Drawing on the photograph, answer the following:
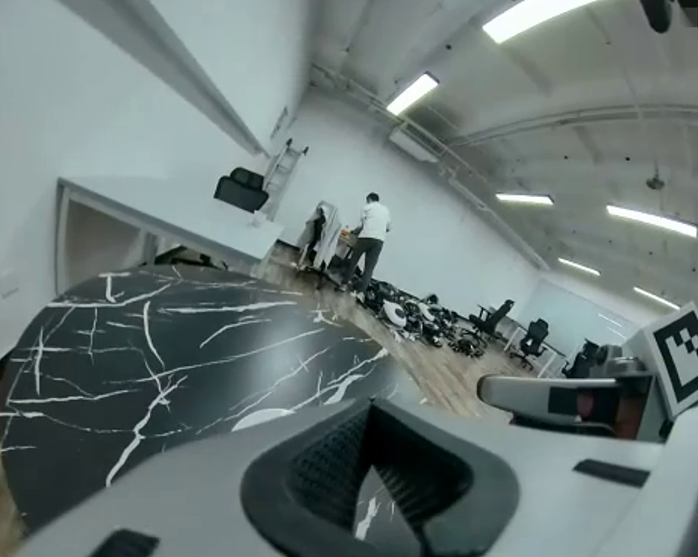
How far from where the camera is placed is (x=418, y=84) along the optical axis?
2152 millimetres

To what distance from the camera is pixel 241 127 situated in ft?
7.128

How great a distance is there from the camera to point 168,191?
3.642 feet

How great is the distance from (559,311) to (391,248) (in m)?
4.750

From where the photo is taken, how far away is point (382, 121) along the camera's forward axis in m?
4.060

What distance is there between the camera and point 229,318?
471 mm

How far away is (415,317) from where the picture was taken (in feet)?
11.083

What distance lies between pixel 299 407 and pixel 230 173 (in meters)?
2.359

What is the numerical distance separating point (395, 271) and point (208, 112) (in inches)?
167.32

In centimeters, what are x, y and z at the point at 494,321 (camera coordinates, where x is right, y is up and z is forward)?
(300.2, -87.8, 412.8)

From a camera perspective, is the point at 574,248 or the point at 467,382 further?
the point at 574,248

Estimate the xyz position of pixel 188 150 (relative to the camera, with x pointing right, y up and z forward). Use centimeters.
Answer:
(-128.3, 102.1, 151.2)

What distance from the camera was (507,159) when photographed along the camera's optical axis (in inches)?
138.94

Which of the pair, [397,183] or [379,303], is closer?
[379,303]

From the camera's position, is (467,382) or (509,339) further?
(509,339)

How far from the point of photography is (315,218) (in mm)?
2935

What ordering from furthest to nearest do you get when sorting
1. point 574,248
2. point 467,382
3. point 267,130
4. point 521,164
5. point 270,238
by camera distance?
point 574,248 → point 521,164 → point 267,130 → point 467,382 → point 270,238

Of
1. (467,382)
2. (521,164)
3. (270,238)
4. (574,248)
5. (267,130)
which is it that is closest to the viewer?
(270,238)

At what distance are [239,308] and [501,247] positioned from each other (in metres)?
6.320

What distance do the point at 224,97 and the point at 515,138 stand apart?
402.9 centimetres

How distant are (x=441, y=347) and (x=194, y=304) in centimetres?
329.6

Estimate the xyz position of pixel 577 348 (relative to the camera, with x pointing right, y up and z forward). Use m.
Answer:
(5.395, -1.624, 3.758)

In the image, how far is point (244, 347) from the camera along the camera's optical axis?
16.22 inches
